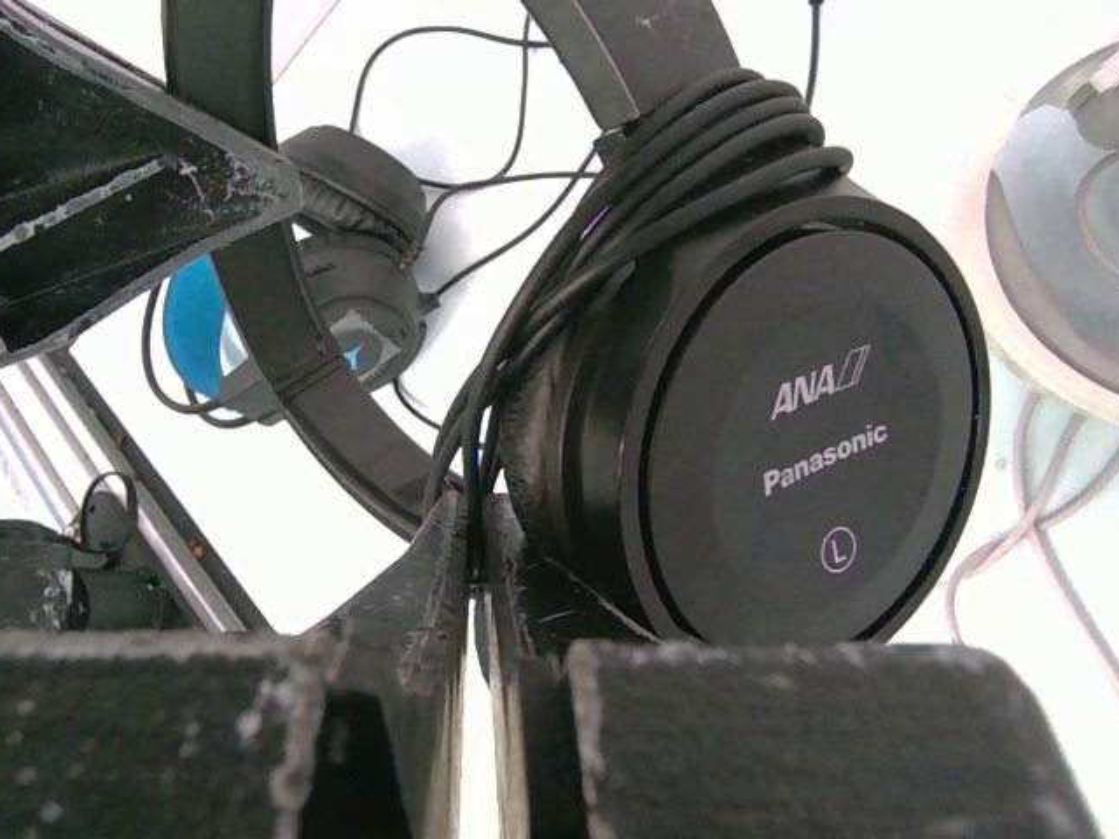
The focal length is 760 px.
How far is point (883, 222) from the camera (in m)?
0.110
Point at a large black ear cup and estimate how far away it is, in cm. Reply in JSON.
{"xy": [361, 187], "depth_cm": 41.3}
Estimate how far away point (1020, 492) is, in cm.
32.1
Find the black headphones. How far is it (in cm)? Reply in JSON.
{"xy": [726, 383], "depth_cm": 10.7}
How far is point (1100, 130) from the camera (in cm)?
30.5
